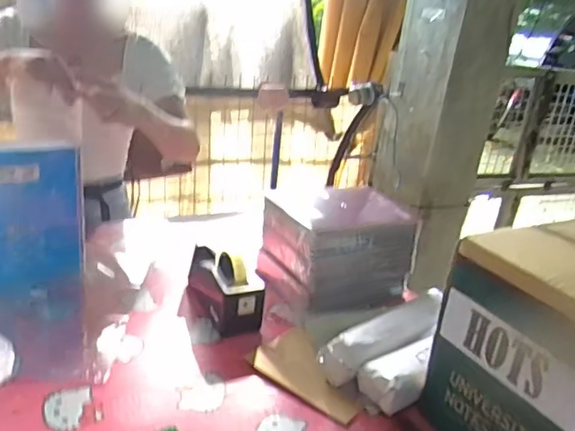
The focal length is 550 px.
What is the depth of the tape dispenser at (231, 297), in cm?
101.4
